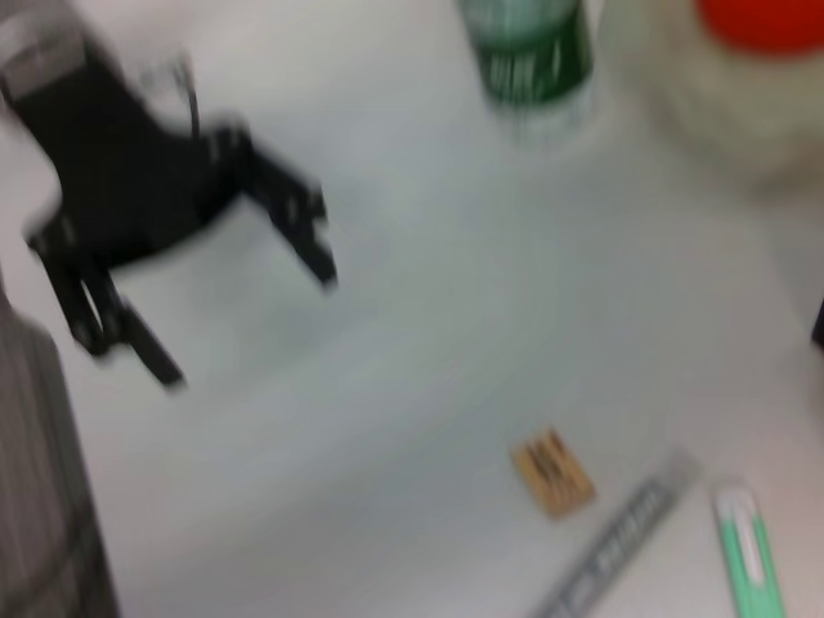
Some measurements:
Question: need width of the eraser @ (554,474)
A rough figure will do.
Answer: around 24 mm

Question: From where this photo was taken, how far away is the knife @ (751,560)? A rough figure will do.
Answer: around 289 mm

Question: What is the direct line distance between the glue stick @ (618,547) and the eraser @ (554,474)? A rough figure will do.
Answer: around 38 mm

